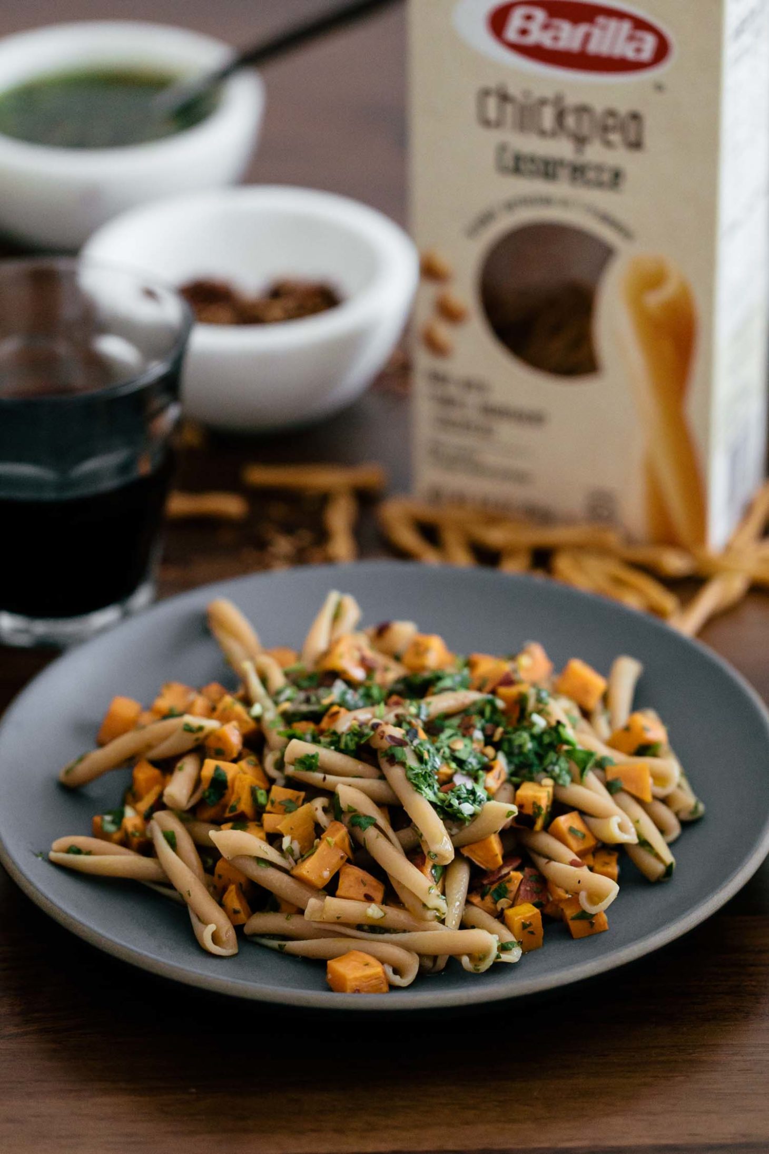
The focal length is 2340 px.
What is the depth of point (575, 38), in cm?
62.8
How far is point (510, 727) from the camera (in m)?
0.568
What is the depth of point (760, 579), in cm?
66.9
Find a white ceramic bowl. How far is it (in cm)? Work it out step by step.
Position in the image: (249, 264)
Endpoints: (106, 225), (392, 348)
Apparent size = √((392 - 106)² + (348 - 225)²) = 311 px
Real size ≈ 10.0 cm
Depth = focal length · real size / apparent size = 2340 · 10.0 / 311 = 75.2 cm
